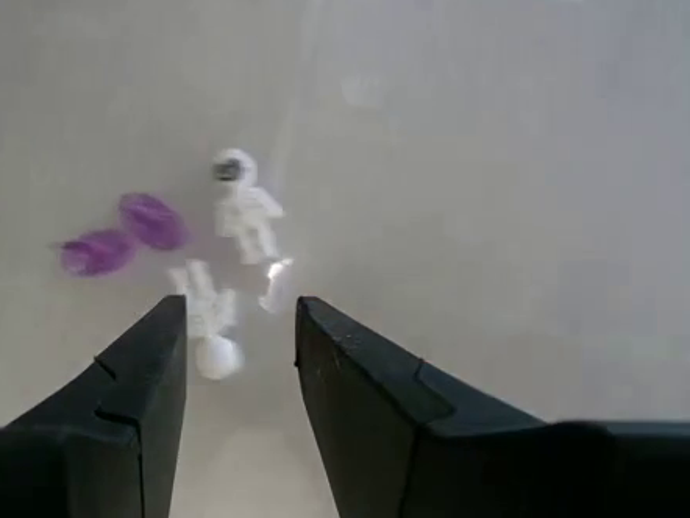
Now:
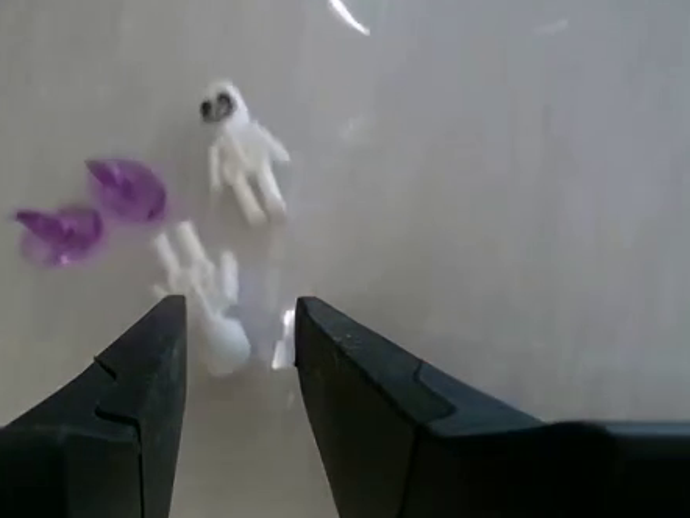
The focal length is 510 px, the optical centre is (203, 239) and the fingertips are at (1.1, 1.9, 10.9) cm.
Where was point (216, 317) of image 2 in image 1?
[216, 338]
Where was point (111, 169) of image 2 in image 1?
[138, 208]
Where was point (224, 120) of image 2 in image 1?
[231, 182]
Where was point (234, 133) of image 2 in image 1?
[240, 195]
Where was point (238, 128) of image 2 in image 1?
[243, 191]
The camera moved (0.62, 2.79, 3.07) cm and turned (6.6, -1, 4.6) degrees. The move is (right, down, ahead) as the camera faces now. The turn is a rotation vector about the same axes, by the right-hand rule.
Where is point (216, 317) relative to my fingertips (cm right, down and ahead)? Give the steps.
Same point in image 1: (216, 338)
Lens distortion: small
Without the rotation = (216, 338) rotated by (-6.6, 1, -4.6) degrees = (236, 399)
Parallax in y = 399 − 317 = 82 px
Pixels from centre = 399 − 239 = 160 px
Depth = (focal length × move down − pixels from centre × move ahead) ÷ parallax = (510 × 2.79 − 160 × 3.07) ÷ 82 = (1422.9 − 491.2) ÷ 82 = 931.7 ÷ 82 = 11.4 cm
Right of the camera = (x − centre x) × depth ÷ focal length = (216 − 203) × 11.4 ÷ 510 = 0.3 cm
Down from the camera = (y − centre y) × depth ÷ focal length = (317 − 239) × 11.4 ÷ 510 = 1.7 cm
Offset = (right, down, depth) − fingertips = (0.3, 1.7, 11.4) − (1.1, 1.9, 10.9) = (-0.8, -0.2, 0.5) cm
Is that point where the fingertips would close? yes
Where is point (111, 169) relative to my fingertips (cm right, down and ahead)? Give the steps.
Same point in image 1: (138, 208)
Lens distortion: small
Without the rotation = (138, 208) rotated by (-6.6, 1, -4.6) degrees = (147, 272)
Parallax in y = 272 − 169 = 103 px
Pixels from centre = 272 − 239 = 33 px
Depth = (focal length × move down − pixels from centre × move ahead) ÷ parallax = (510 × 2.79 − 33 × 3.07) ÷ 103 = (1422.9 − 101.31) ÷ 103 = 1321.59 ÷ 103 = 12.8 cm
Right of the camera = (x − centre x) × depth ÷ focal length = (111 − 203) × 12.8 ÷ 510 = -2.3 cm
Down from the camera = (y − centre y) × depth ÷ focal length = (169 − 239) × 12.8 ÷ 510 = -1.8 cm
Offset = (right, down, depth) − fingertips = (-2.3, -1.8, 12.8) − (1.1, 1.9, 10.9) = (-3.4, -3.7, 1.9) cm
Is that point where the fingertips would close? no
